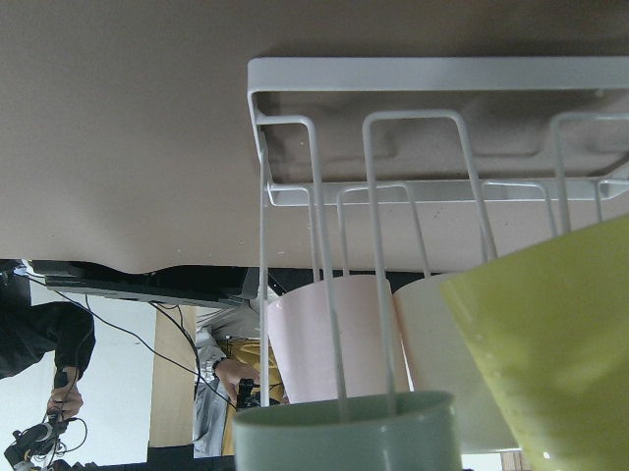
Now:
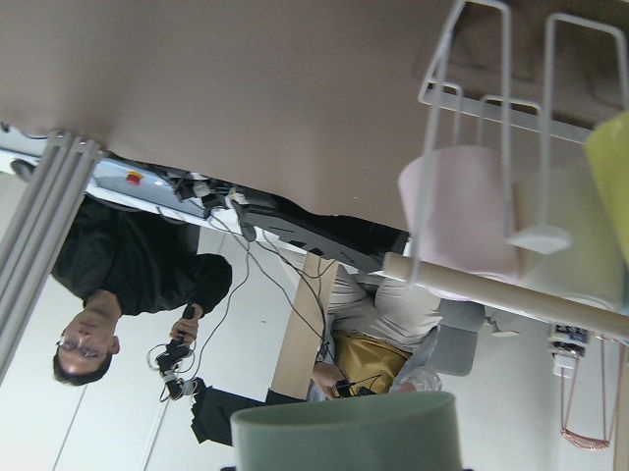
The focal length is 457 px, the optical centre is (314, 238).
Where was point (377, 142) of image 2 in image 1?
[177, 204]
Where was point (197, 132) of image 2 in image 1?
out of view
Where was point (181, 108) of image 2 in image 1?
out of view
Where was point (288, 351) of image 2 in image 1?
[161, 396]
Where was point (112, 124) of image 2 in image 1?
out of view
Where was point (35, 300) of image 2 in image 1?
out of view
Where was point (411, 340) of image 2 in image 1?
hidden
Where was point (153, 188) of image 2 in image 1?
out of view
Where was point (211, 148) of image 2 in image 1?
out of view
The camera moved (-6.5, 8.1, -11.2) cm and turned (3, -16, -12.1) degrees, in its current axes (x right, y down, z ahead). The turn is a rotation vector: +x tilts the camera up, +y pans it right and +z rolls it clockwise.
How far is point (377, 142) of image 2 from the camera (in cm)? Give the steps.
Match in image 1: (177, 204)
Lens distortion: small
With the camera's turn undone = (177, 204) rotated by (-3, 16, 12.1) degrees = (315, 215)
Disparity in y = 215 − 142 = 73 px
Pixels from centre = 215 − 238 = -23 px
Depth = (focal length × move down − pixels from centre × move ahead) ÷ disparity = (457 × 8.1 − (-23) × (-11.2)) ÷ 73 = (3701.7 − 257.6) ÷ 73 = 3444.1 ÷ 73 = 47.2 cm
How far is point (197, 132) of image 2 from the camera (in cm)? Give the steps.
Match in image 1: out of view, so can't triangulate
Depth ≈ 54.8 cm
